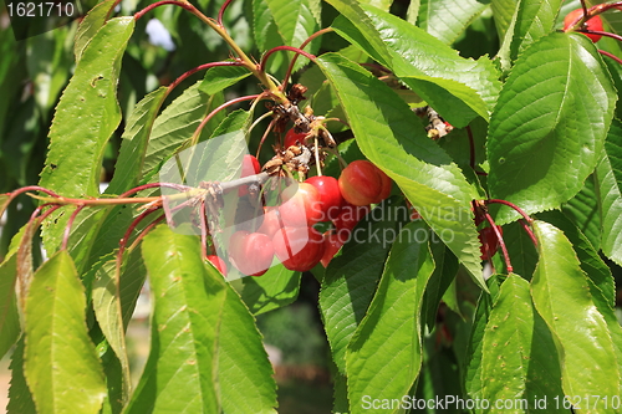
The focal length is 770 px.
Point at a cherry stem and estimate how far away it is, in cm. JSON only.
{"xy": [199, 70], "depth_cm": 34.8}
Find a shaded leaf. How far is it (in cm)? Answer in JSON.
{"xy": [407, 158], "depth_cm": 28.9}
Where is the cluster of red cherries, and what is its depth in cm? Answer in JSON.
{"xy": [302, 218], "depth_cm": 30.3}
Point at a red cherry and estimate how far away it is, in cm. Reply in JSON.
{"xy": [299, 248], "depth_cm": 30.8}
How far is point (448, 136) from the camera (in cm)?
34.0
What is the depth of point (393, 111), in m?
0.30
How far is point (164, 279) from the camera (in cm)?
25.4
